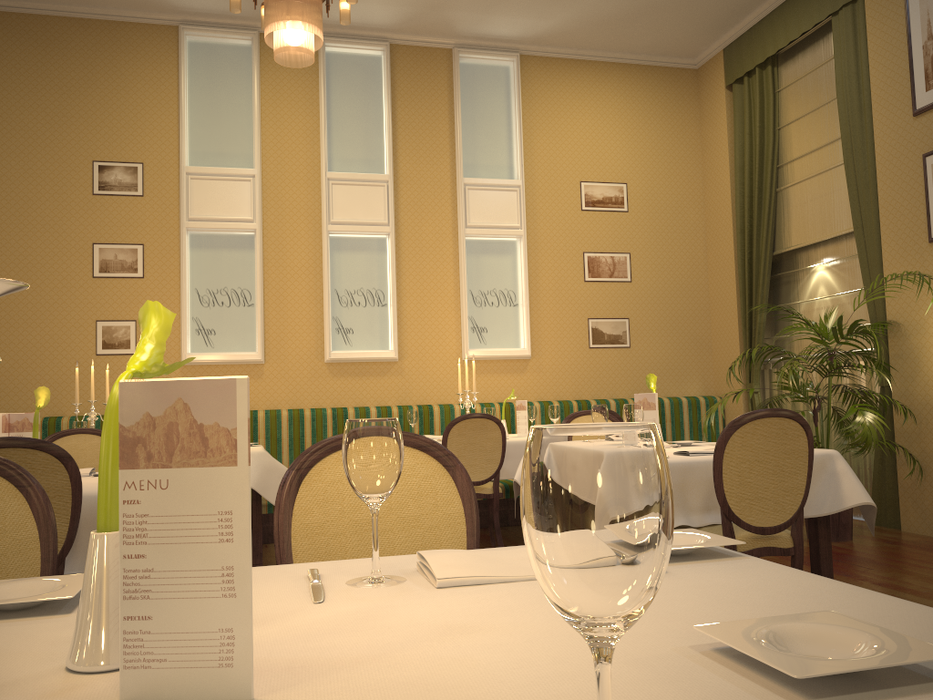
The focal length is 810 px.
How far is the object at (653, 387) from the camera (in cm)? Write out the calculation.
Edges: (647, 374), (666, 439)
Real size ≈ 32.5 cm
Size in the image = sqrt((666 - 647)^2 + (439 - 374)^2) = 68 px
Distance = focal length * real size / size in the image = 810 * 32.5 / 68 = 387.1 cm
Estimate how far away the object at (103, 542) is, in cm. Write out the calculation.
Edges: (169, 308), (77, 672)
Real size ≈ 39.7 cm
Size in the image = sqrt((169 - 77)^2 + (672 - 308)^2) = 375 px
Distance = focal length * real size / size in the image = 810 * 39.7 / 375 = 85.8 cm
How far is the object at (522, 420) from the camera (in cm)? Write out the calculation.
Edges: (520, 399), (521, 436)
Real size ≈ 27.6 cm
Size in the image = sqrt((521 - 520)^2 + (436 - 399)^2) = 37 px
Distance = focal length * real size / size in the image = 810 * 27.6 / 37 = 604.2 cm
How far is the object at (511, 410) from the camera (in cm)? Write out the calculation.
Edges: (512, 388), (512, 433)
Real size ≈ 35.0 cm
Size in the image = 433 - 388 = 45 px
Distance = focal length * real size / size in the image = 810 * 35.0 / 45 = 630.0 cm
